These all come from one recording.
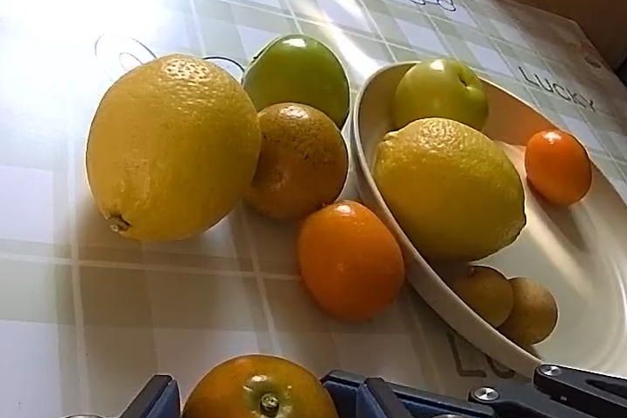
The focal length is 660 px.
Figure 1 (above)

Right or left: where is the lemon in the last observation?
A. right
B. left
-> B
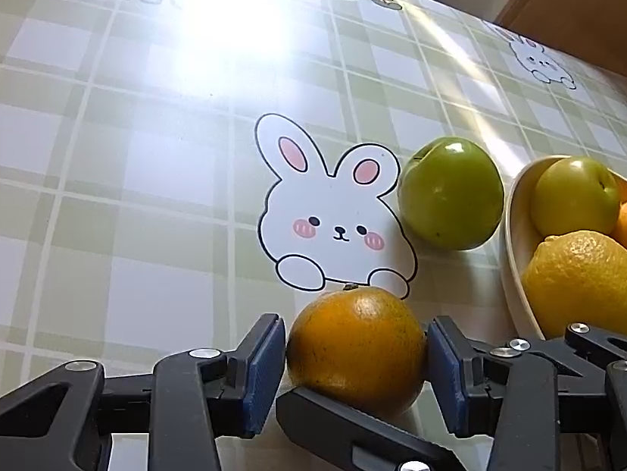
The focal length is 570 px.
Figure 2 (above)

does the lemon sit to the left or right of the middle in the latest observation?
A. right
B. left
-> A
